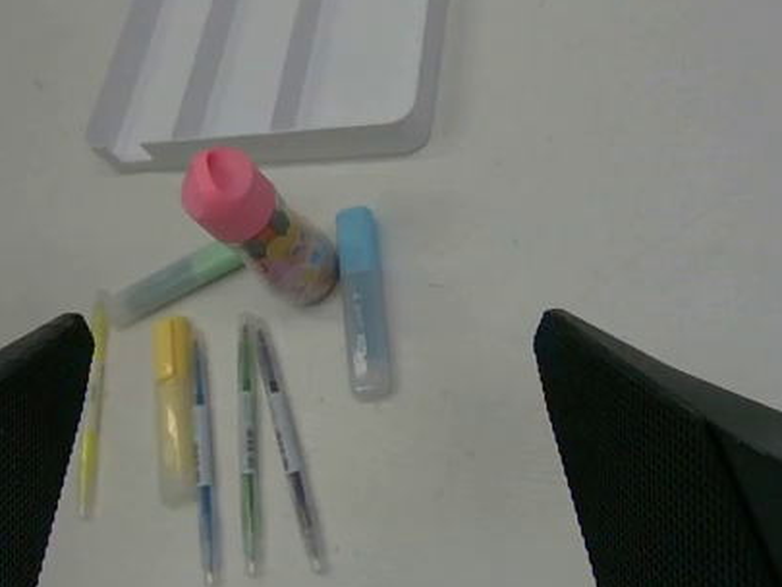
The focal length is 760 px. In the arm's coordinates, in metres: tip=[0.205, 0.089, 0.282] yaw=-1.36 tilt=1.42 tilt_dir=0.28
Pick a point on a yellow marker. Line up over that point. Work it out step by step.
Yellow marker: pixel (172, 404)
Going straight down, the gripper lands at: (541, 517)
Offset right in the picture ≈ -0.212 m
Offset up in the picture ≈ 0.078 m
Picture right, in the arm's axes = (cos(yaw), sin(yaw)) = (cos(-1.36), sin(-1.36)) = (0.209, -0.978)
Picture up, in the arm's axes = (-sin(yaw), cos(yaw)) = (0.978, 0.209)
Move = offset right × picture right + offset up × picture up = -0.212 × (0.209, -0.978) + 0.078 × (0.978, 0.209) = (0.032, 0.224) m
Goal = tip + move = (0.205, 0.089) + (0.032, 0.224) = (0.237, 0.313) m
Distance to move = √(0.032² + 0.224²) = 0.226 m
Lined up before the move (within 0.02 m)? 0.226 ≥ 0.02, so no
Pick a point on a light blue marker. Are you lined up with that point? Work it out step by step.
Light blue marker: pixel (362, 298)
Going straight down, the gripper lands at: (541, 517)
Offset right in the picture ≈ -0.085 m
Offset up in the picture ≈ 0.127 m
Picture right, in the arm's axes = (cos(yaw), sin(yaw)) = (cos(-1.36), sin(-1.36)) = (0.209, -0.978)
Picture up, in the arm's axes = (-sin(yaw), cos(yaw)) = (0.978, 0.209)
Move = offset right × picture right + offset up × picture up = -0.085 × (0.209, -0.978) + 0.127 × (0.978, 0.209) = (0.106, 0.110) m
Goal = tip + move = (0.205, 0.089) + (0.106, 0.110) = (0.311, 0.199) m
Distance to move = √(0.106² + 0.110²) = 0.153 m
Lined up (within 0.02 m)? 0.153 ≥ 0.02, so no
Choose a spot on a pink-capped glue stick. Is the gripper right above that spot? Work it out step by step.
Pink-capped glue stick: pixel (253, 223)
Going straight down, the gripper lands at: (541, 517)
Offset right in the picture ≈ -0.109 m
Offset up in the picture ≈ 0.135 m
Picture right, in the arm's axes = (cos(yaw), sin(yaw)) = (cos(-1.36), sin(-1.36)) = (0.209, -0.978)
Picture up, in the arm's axes = (-sin(yaw), cos(yaw)) = (0.978, 0.209)
Move = offset right × picture right + offset up × picture up = -0.109 × (0.209, -0.978) + 0.135 × (0.978, 0.209) = (0.109, 0.135) m
Goal = tip + move = (0.205, 0.089) + (0.109, 0.135) = (0.314, 0.224) m
Distance to move = √(0.109² + 0.135²) = 0.174 m
Lined up (within 0.02 m)? 0.174 ≥ 0.02, so no
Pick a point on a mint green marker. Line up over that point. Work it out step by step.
Mint green marker: pixel (176, 280)
Going straight down, the gripper lands at: (541, 517)
Offset right in the picture ≈ -0.215 m
Offset up in the picture ≈ 0.161 m
Picture right, in the arm's axes = (cos(yaw), sin(yaw)) = (cos(-1.36), sin(-1.36)) = (0.209, -0.978)
Picture up, in the arm's axes = (-sin(yaw), cos(yaw)) = (0.978, 0.209)
Move = offset right × picture right + offset up × picture up = -0.215 × (0.209, -0.978) + 0.161 × (0.978, 0.209) = (0.113, 0.244) m
Goal = tip + move = (0.205, 0.089) + (0.113, 0.244) = (0.318, 0.333) m
Distance to move = √(0.113² + 0.244²) = 0.269 m
Lined up before the move (within 0.02 m)? 0.269 ≥ 0.02, so no
